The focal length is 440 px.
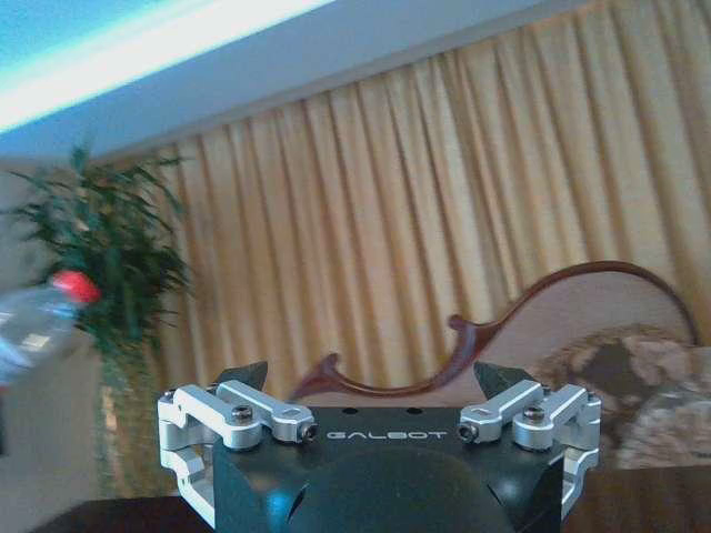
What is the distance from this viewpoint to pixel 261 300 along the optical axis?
260.2 cm

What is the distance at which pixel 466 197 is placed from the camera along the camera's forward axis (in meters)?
2.245

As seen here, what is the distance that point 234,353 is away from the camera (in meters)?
2.639

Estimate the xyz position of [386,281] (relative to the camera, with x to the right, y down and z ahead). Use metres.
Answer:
(0.192, 0.065, 2.381)

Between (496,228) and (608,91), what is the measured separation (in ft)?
2.800

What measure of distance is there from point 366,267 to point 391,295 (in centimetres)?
21.4

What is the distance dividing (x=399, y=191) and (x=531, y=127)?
74.8cm

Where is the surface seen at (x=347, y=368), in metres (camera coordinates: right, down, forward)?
(-0.020, 0.543, 2.394)

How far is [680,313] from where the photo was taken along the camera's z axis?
1.510 m

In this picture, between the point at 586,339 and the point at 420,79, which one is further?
the point at 420,79

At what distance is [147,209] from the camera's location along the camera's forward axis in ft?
7.476

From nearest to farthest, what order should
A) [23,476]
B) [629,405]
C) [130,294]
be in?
[629,405], [130,294], [23,476]

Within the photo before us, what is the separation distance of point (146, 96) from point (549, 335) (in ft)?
6.935

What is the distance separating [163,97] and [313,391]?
1.619m

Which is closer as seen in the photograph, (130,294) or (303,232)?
(130,294)

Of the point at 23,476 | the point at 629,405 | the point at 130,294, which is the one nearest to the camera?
the point at 629,405

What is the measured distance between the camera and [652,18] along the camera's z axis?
2.087 meters

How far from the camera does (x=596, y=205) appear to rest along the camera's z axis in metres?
2.122

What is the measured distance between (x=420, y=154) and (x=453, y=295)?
776 mm

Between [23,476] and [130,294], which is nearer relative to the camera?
[130,294]

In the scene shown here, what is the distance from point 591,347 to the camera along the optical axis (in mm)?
1371

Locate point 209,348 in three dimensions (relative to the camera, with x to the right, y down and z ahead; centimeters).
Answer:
(-87.3, 48.6, 268.4)

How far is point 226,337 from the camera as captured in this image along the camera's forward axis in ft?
8.715
